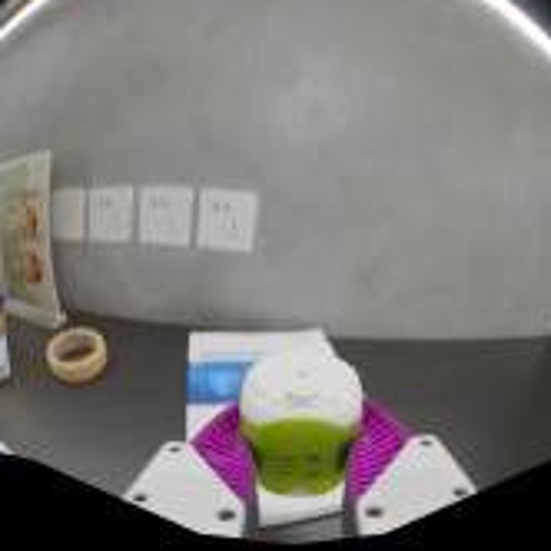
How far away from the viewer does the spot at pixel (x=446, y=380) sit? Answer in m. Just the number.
0.395
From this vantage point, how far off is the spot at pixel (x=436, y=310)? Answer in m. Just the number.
0.511
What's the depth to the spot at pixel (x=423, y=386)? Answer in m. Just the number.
0.382
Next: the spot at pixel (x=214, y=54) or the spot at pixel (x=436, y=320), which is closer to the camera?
spot at pixel (x=214, y=54)
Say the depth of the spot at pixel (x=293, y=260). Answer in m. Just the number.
0.468
